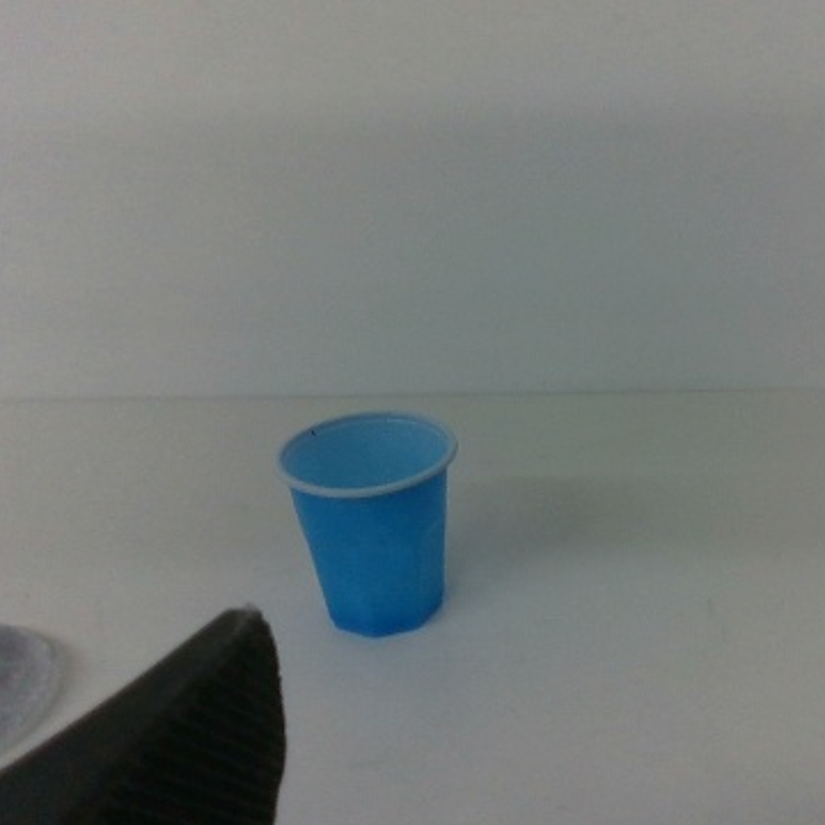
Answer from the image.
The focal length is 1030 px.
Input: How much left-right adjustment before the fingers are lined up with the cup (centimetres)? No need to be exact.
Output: 8 centimeters left.
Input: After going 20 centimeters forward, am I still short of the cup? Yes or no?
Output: yes
